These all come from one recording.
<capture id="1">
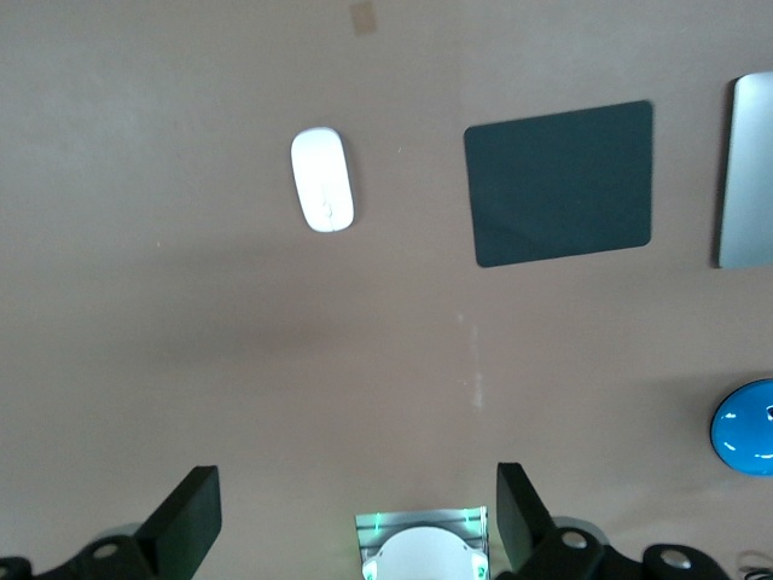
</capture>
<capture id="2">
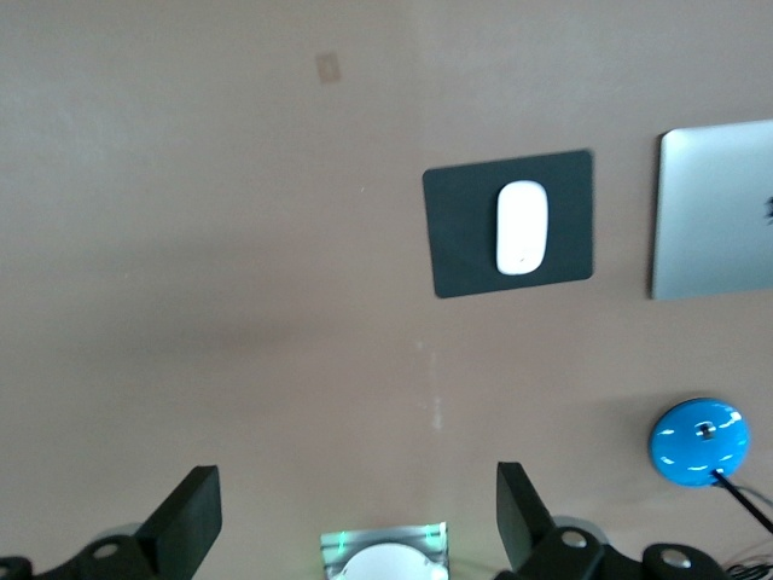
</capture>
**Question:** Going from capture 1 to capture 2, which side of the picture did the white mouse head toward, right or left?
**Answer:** right

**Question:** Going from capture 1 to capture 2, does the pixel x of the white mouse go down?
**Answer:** no

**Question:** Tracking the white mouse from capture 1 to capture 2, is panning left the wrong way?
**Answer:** yes

